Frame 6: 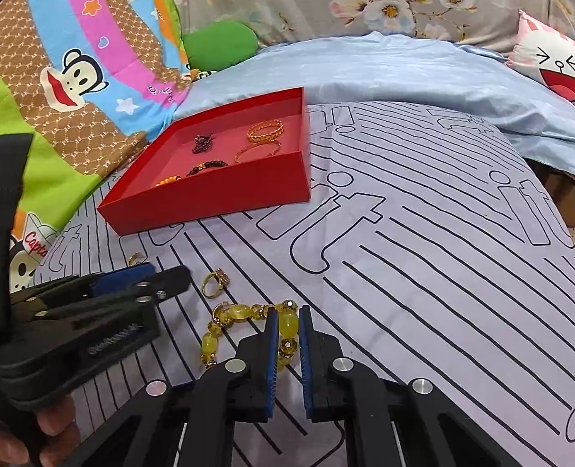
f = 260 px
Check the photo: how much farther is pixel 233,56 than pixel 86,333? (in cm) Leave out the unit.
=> 82.3
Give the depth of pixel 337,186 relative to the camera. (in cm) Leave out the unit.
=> 23.2
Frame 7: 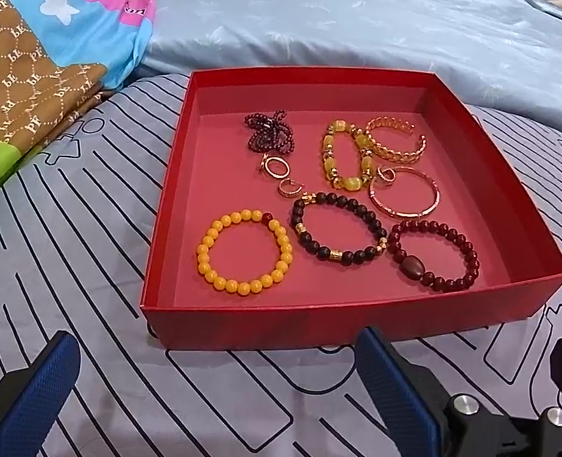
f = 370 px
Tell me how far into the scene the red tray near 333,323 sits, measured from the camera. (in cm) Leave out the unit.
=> 16.8
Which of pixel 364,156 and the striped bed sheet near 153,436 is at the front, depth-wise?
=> striped bed sheet near 153,436
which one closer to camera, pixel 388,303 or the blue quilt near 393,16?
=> pixel 388,303
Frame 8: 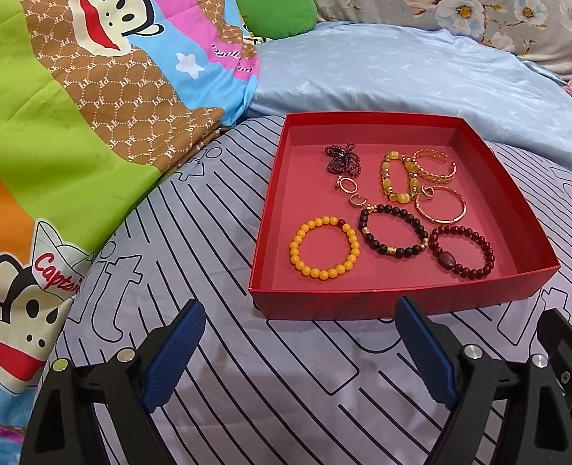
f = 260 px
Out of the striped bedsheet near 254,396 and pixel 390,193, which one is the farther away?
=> pixel 390,193
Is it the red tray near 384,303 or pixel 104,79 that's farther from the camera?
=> pixel 104,79
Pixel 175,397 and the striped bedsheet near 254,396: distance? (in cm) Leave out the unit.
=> 6.3
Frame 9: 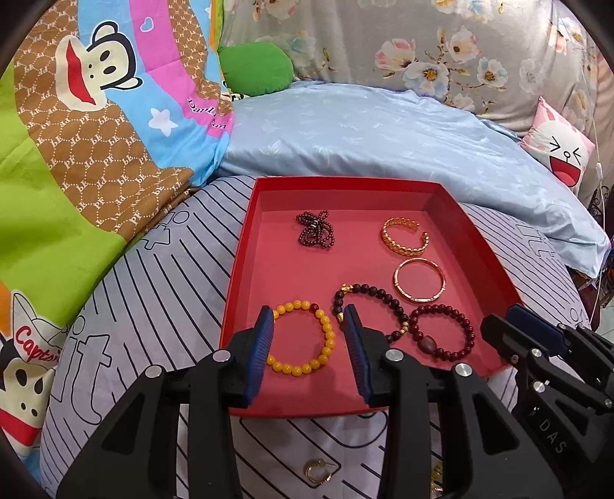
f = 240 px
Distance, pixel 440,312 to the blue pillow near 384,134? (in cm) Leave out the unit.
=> 38.0
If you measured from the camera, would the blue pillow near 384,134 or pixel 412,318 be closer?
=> pixel 412,318
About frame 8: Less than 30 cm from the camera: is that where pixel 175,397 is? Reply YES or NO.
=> YES.
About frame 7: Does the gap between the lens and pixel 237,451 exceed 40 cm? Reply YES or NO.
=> NO.
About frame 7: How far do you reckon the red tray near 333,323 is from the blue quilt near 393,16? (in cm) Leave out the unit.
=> 50.3
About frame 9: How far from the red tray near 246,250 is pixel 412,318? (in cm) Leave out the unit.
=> 15.7
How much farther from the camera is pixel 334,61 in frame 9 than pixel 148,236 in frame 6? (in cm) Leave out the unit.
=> 53.2
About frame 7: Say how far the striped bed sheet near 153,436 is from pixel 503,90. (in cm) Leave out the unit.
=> 48.4
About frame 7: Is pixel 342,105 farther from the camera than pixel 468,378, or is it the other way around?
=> pixel 342,105
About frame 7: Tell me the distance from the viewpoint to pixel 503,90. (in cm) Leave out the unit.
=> 37.0
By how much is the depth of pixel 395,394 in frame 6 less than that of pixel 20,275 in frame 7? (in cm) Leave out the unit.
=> 14.8
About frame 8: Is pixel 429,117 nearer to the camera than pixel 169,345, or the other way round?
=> pixel 169,345
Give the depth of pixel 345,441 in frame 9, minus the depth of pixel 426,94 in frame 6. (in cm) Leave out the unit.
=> -22.1
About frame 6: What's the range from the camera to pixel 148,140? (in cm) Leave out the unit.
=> 48.9
